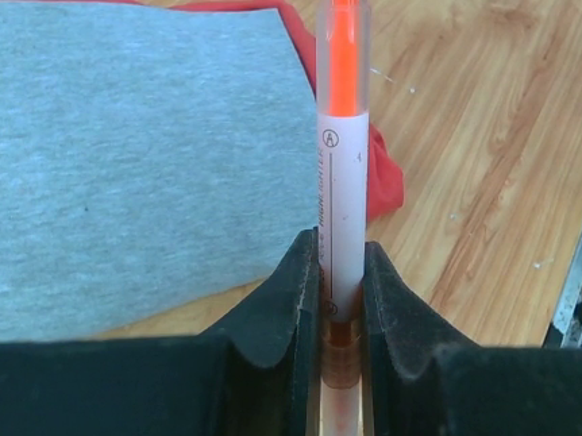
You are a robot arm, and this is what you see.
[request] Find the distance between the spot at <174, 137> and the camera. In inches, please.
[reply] 11.0 inches
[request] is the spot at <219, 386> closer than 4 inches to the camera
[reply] yes
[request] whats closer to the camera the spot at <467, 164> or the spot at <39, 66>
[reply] the spot at <39, 66>
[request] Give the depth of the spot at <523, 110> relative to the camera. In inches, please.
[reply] 14.5 inches
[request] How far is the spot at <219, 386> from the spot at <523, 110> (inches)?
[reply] 15.1 inches
